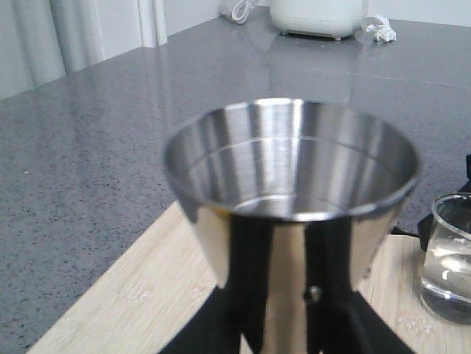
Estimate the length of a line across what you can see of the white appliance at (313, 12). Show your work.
Real size ≈ 20.4 cm
Endpoints: (270, 12), (363, 12)
Size in pixels = 363 - 270 = 93 px
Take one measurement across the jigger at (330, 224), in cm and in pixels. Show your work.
Real size ≈ 3.9 cm
Endpoints: (215, 274), (410, 191)
Size in pixels = √((410 - 215)² + (274 - 191)²) = 212 px
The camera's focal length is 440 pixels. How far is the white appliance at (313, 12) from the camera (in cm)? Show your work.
Depth = focal length · real size / size in pixels = 440 · 20.4 / 93 = 96.5 cm
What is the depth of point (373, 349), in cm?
8.1
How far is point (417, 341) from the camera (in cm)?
24.2
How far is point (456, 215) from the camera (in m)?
0.263
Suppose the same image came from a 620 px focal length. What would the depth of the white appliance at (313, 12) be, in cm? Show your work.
Depth = focal length · real size / size in pixels = 620 · 20.4 / 93 = 136.0 cm
